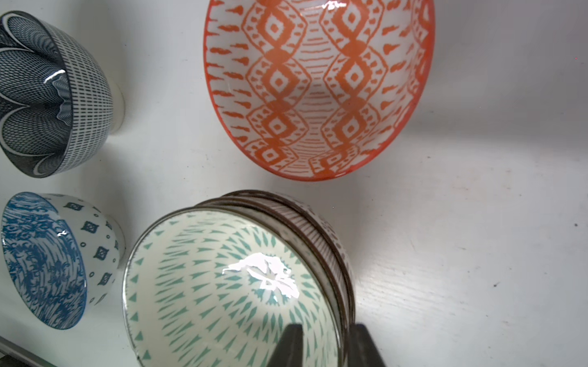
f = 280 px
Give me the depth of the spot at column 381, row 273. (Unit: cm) 18.7 cm or so.
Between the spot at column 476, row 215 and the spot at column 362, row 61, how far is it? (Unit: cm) approx 10.9 cm
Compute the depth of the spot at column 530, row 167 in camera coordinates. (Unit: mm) Around 141 mm.
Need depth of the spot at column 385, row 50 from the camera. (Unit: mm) It's 150 mm away.
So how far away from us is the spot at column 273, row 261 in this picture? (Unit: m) I'd estimate 0.163 m.
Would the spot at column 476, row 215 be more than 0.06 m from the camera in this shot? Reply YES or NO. YES.
